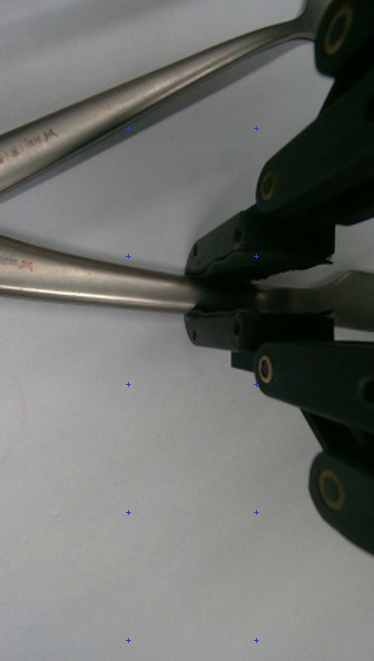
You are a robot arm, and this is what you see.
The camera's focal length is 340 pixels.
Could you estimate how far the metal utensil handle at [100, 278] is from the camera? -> ~9.1 centimeters
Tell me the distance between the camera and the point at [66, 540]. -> ~9.0 centimeters
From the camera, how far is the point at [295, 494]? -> ~10.8 centimeters
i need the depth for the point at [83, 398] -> ~9.2 centimeters
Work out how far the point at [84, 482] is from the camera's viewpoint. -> ~9.1 centimeters
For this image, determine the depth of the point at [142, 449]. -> ~9.6 centimeters
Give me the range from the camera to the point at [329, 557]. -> ~11.1 centimeters
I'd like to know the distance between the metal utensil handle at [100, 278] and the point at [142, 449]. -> ~4.9 centimeters
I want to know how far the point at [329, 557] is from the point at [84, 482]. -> ~8.5 centimeters
